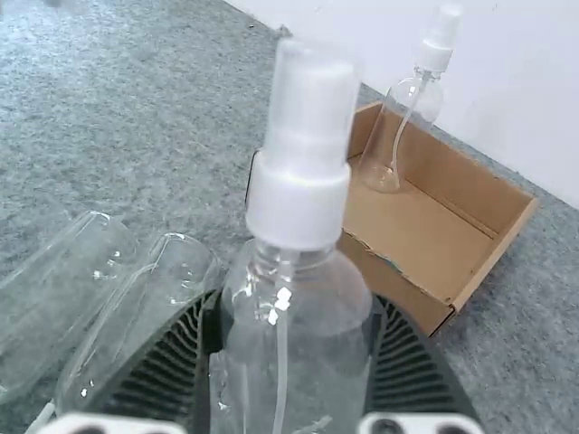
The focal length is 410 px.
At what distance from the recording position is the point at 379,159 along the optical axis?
34.0cm

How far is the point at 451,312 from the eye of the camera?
0.214 m

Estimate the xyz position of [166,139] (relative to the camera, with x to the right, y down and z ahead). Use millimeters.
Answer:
(-111, -66, 343)

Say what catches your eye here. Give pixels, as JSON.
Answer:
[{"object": "clear bottle", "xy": [291, 326]}]

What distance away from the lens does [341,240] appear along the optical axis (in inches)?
9.54

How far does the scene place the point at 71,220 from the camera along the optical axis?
261 mm

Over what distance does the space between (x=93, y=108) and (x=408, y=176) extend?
280 millimetres

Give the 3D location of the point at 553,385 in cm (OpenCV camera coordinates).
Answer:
(16.0, 10.6, 25.7)

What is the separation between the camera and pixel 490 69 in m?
0.423

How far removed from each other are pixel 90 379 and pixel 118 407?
145 mm

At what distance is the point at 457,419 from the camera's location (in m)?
0.073

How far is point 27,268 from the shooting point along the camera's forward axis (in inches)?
9.05

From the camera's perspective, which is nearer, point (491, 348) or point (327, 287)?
point (327, 287)

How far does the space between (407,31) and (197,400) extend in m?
0.473

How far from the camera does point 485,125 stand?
0.449m

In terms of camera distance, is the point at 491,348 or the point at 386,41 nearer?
the point at 491,348

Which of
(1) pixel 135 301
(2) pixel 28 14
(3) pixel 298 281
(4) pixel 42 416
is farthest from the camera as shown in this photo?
(2) pixel 28 14

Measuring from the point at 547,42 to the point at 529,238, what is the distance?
186 millimetres
